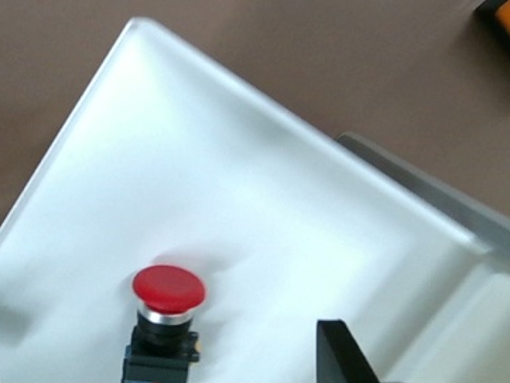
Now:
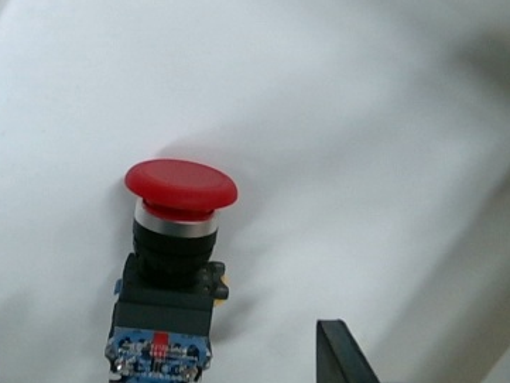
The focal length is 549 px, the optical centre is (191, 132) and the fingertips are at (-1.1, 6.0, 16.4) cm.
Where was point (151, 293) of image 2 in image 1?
[149, 358]
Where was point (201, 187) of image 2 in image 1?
[181, 292]
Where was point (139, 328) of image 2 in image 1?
[140, 381]
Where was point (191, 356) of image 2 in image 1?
out of view
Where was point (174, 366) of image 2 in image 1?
out of view
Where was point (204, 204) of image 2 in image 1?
[182, 304]
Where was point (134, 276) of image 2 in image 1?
[138, 346]
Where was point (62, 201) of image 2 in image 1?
[87, 292]
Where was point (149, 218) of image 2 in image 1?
[147, 312]
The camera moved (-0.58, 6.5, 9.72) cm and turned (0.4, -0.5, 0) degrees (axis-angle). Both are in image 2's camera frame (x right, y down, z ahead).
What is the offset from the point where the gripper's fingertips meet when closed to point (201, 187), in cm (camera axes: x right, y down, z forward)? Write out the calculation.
Same point in image 1: (181, 292)
Lens distortion: small
With the camera's turn undone = (181, 292) rotated by (-0.4, 0.5, 0) degrees = (186, 296)
Parallax in y = 296 - 187 = 109 px
Pixels from centre = 296 - 132 = 164 px
Depth = (focal length * move down - pixels from centre * move ahead) / parallax = (549 * 6.5 - 164 * 9.72) / 109 = (3568.5 - 1594.08) / 109 = 1974.42 / 109 = 18.1 cm
Right of the camera = (x - centre x) * depth / focal length = (201 - 191) * 18.1 / 549 = 0.3 cm
Down from the camera = (y - centre y) * depth / focal length = (187 - 132) * 18.1 / 549 = 1.8 cm
Offset = (right, down, depth) - fingertips = (0.3, 1.8, 18.1) - (-1.1, 6.0, 16.4) = (1.4, -4.2, 1.7) cm
Between the fingers? no
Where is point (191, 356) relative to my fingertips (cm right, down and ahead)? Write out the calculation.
Same point in image 1: out of view, so can't triangulate
Depth: about 18.6 cm
Right of the camera = (x - centre x) * depth / focal length = (191 - 191) * 18.6 / 549 = 0.0 cm
Down from the camera = (y - centre y) * depth / focal length = (356 - 132) * 18.6 / 549 = 7.6 cm
Offset = (right, down, depth) - fingertips = (0.0, 7.6, 18.6) - (-1.1, 6.0, 16.4) = (1.1, 1.6, 2.2) cm
Between the fingers? no
